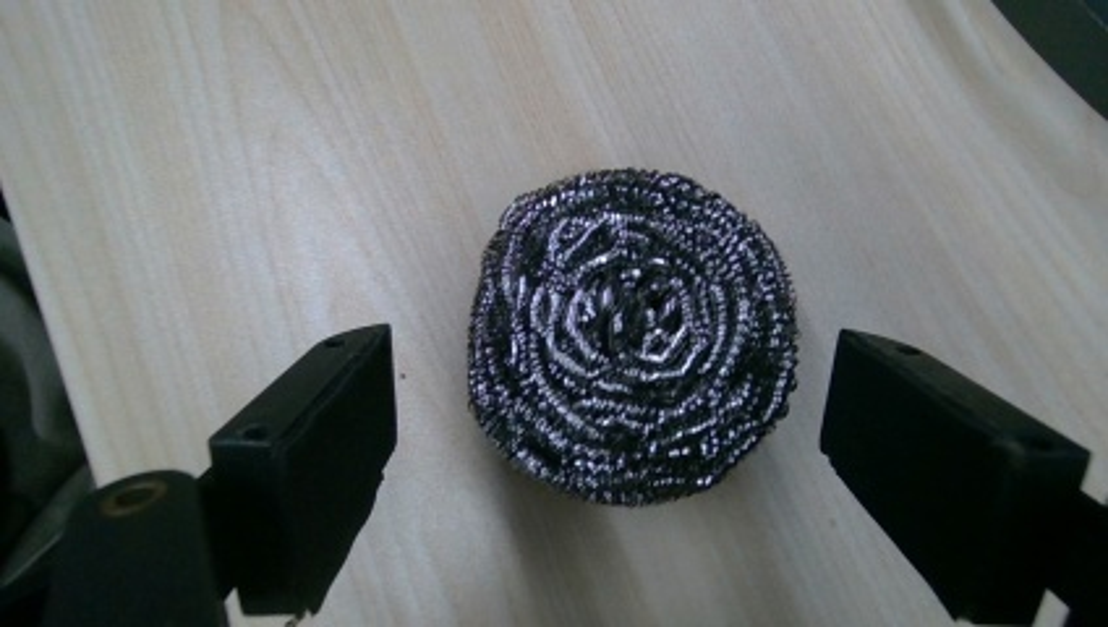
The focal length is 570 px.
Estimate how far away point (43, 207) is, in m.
0.140
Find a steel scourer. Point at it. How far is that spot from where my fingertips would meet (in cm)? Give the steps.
Where the fingertips would meet: at (598, 346), depth ≈ 11.2 cm
Steel scourer: at (633, 330), depth ≈ 9.2 cm
Forward = object depth - fingertip depth = 9.2 - 11.2 = -2.0 cm
Right of the fingertips ≈ 0.4 cm
Down from the fingertips ≈ -0.4 cm
Distance = √(forward² + right² + down²) = √((-2.0)² + 0.4² + (-0.4)²) = 2.1 cm
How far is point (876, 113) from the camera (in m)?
0.131
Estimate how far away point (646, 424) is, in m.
0.091
